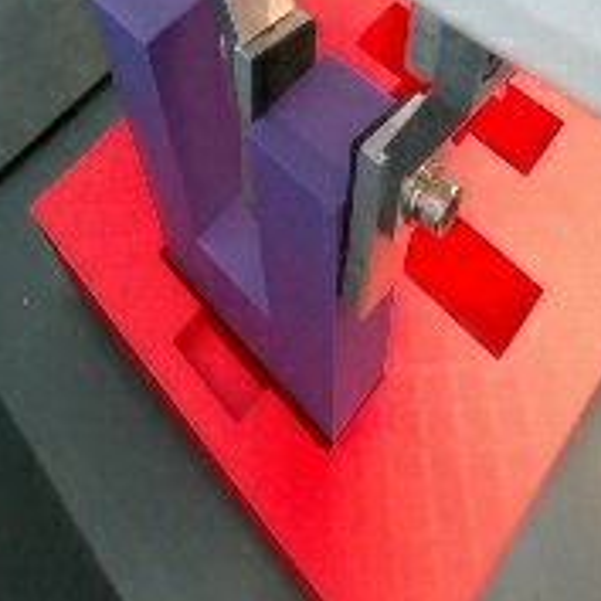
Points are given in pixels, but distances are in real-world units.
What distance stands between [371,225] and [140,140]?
0.11 metres

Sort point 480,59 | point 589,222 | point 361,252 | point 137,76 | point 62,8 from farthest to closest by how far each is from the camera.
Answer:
point 62,8 → point 589,222 → point 137,76 → point 361,252 → point 480,59

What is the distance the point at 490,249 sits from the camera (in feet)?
0.78

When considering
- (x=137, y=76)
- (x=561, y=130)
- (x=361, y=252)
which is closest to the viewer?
(x=361, y=252)

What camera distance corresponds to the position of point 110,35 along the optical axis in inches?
6.62

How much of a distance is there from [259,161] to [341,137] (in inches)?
0.83

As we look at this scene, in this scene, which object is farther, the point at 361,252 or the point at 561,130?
the point at 561,130

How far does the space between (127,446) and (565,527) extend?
0.682 feet

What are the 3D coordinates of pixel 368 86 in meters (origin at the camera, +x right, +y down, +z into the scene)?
(0.017, -0.041, 0.138)

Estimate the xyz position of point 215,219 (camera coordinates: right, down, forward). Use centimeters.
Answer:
(-3.4, -2.4, 21.1)

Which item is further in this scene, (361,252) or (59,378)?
(59,378)

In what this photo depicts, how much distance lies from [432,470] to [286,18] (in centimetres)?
12.8

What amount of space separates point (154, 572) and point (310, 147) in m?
0.17

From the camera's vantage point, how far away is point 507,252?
9.14 inches

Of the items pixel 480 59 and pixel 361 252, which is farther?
pixel 361 252

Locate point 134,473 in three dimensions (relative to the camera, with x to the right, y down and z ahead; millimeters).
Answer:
(-81, 64, 254)

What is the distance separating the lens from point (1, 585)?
181 mm

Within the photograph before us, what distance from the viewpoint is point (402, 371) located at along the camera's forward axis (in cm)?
21.3

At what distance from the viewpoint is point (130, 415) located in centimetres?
26.6

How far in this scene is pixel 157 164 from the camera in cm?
19.6

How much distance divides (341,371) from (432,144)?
0.249 ft

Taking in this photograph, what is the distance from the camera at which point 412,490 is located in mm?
194

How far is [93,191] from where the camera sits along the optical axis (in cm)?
25.6
